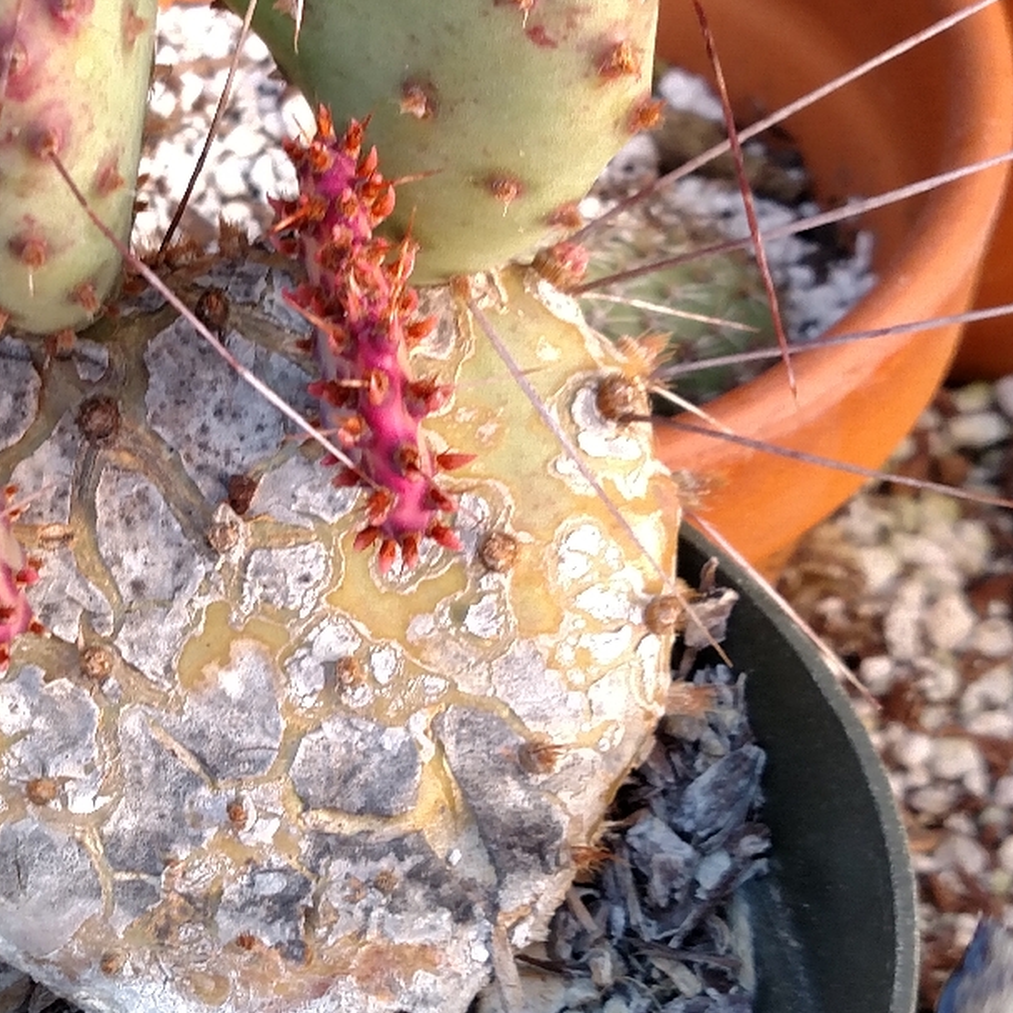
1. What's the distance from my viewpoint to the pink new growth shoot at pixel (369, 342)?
Approx. 18.9cm
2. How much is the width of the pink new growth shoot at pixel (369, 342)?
Approx. 0.9cm
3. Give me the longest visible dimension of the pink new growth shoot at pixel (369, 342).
Approx. 3.5cm
